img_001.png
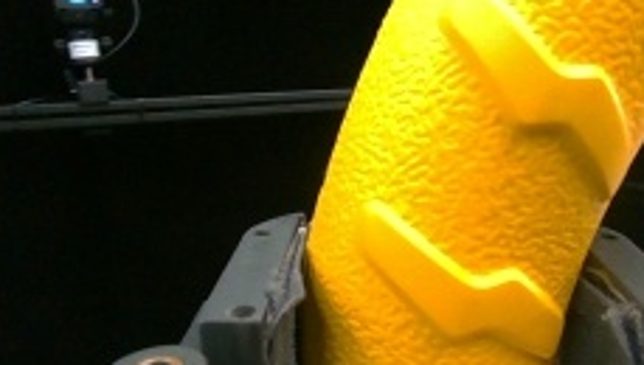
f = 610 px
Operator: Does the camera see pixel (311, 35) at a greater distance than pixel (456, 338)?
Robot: yes
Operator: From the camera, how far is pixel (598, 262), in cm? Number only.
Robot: 8.4
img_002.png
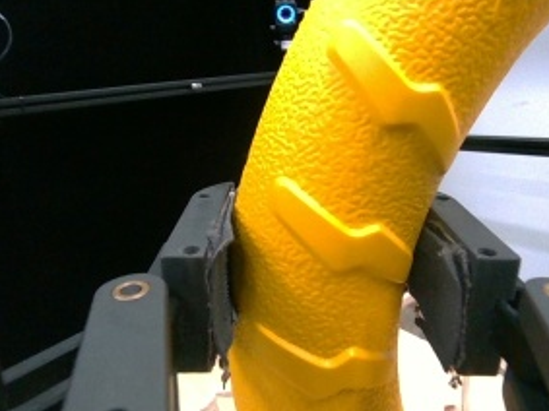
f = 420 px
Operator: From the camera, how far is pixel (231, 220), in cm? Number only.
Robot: 9.1
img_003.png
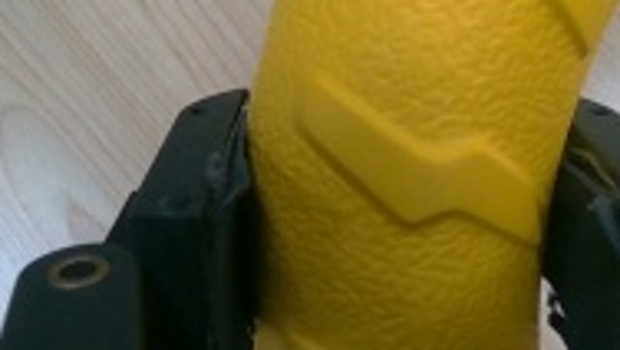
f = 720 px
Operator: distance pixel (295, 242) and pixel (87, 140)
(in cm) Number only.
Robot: 16.7
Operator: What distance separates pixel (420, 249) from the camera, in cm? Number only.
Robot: 7.5
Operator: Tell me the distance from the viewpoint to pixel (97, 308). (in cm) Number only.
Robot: 6.6
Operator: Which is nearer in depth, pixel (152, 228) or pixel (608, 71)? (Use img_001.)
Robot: pixel (608, 71)
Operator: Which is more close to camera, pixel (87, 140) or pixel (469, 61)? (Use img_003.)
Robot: pixel (469, 61)
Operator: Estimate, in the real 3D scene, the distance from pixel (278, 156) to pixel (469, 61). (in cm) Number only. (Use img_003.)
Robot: 2.4
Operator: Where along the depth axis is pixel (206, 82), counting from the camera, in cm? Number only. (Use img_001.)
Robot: 116.7
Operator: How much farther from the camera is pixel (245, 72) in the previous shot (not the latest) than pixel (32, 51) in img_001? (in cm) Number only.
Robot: 33.4
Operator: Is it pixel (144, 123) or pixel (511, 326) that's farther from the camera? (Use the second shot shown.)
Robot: pixel (144, 123)
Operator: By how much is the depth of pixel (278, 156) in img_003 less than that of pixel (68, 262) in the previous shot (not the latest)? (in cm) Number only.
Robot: 107.5
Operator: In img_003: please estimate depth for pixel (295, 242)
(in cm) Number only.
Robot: 8.0
